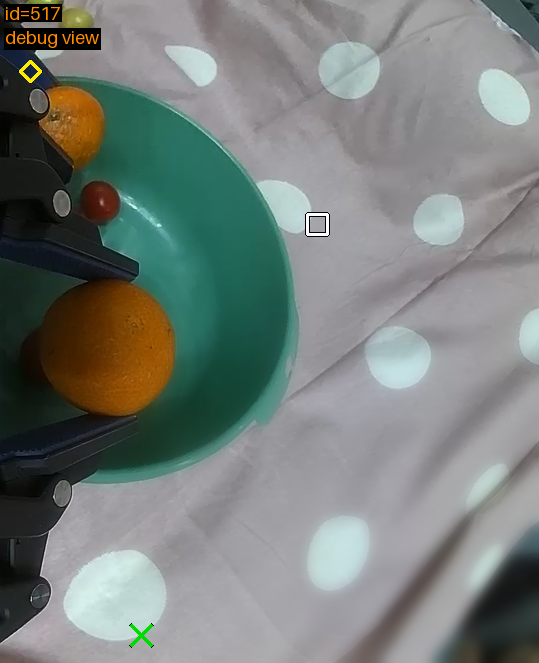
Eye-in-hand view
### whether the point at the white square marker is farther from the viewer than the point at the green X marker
Yes.

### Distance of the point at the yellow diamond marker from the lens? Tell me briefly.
Estimated at 97 millimeters.

